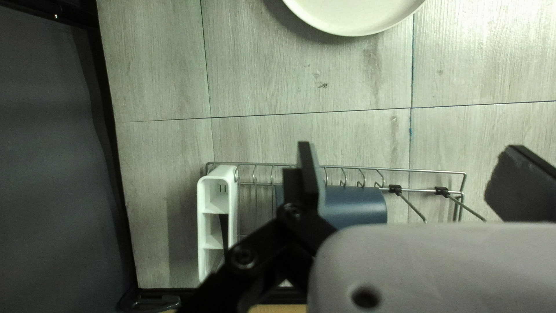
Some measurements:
Quick one: depth of the white cutlery holder? Answer in mm. Spell it out.
Answer:
four hundred twenty millimetres
